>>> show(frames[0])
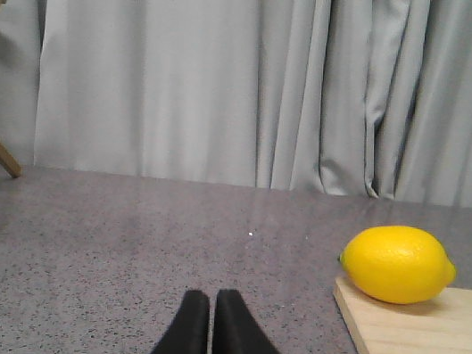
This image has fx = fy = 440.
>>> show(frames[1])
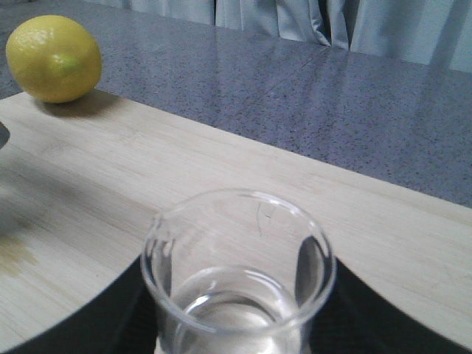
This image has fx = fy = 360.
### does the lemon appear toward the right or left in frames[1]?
left

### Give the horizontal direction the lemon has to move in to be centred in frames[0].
left

